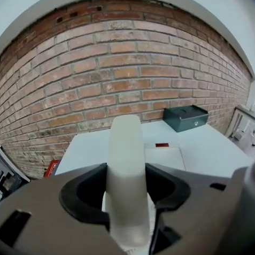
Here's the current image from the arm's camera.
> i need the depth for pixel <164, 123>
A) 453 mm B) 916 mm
A
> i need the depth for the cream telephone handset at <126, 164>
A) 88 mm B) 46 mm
A
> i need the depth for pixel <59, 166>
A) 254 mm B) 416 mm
A
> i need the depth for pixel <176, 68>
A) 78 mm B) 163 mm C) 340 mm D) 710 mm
C
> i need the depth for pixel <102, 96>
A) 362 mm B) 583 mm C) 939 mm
A
